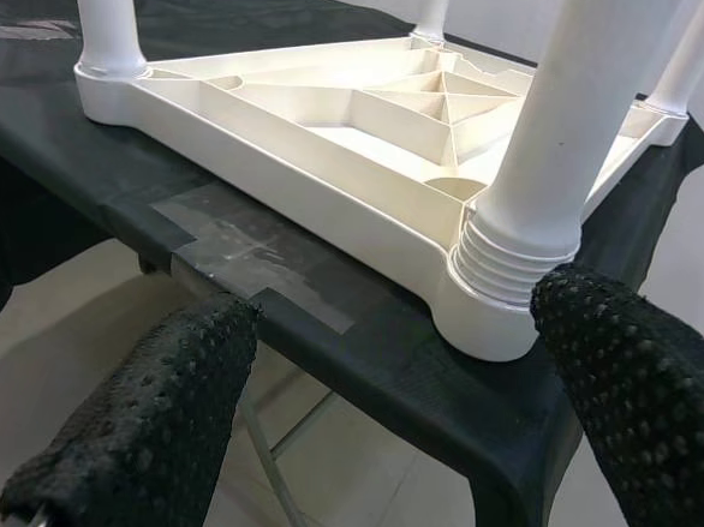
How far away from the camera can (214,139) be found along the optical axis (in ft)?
1.002

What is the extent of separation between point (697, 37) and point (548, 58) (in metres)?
0.455

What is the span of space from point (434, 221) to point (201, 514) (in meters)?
0.197

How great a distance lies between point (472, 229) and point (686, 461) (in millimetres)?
144

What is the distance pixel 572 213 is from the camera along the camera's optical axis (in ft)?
0.595

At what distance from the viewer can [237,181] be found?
301mm

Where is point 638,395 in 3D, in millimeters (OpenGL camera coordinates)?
(41, -19, -69)

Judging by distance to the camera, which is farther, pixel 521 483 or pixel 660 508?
pixel 521 483

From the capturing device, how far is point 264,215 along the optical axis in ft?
0.945

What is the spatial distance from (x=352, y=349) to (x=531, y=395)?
2.98 inches

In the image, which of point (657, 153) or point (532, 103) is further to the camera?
point (657, 153)

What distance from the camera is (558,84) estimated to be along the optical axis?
0.160 m

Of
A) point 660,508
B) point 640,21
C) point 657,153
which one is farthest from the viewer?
point 657,153

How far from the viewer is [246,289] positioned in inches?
9.31

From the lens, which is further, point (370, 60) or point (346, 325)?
point (370, 60)

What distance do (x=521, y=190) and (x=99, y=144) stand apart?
0.945 feet

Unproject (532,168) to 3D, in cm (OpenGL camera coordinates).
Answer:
(6.6, 3.4, -17.5)

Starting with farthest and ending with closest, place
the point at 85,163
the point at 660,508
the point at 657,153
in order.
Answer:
the point at 657,153
the point at 85,163
the point at 660,508

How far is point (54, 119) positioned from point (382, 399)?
12.72 inches

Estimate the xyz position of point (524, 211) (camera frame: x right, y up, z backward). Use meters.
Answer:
(0.065, 0.019, -0.182)

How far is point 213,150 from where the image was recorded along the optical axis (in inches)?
12.21

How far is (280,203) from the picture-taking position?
283 millimetres

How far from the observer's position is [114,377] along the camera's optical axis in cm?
6.8
